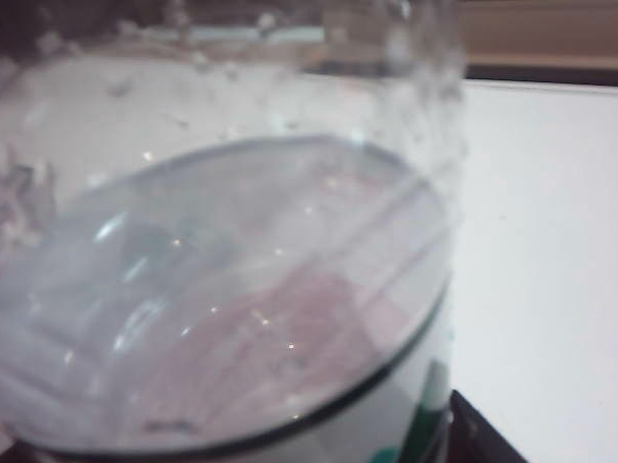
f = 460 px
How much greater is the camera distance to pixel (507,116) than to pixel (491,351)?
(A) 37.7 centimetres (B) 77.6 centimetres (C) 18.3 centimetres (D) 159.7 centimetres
C
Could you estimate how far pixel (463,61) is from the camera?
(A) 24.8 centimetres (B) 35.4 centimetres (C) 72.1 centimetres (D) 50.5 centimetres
D
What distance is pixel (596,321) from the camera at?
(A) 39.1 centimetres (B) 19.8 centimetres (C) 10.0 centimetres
B
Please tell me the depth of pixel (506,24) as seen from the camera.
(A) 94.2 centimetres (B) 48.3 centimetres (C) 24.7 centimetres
B
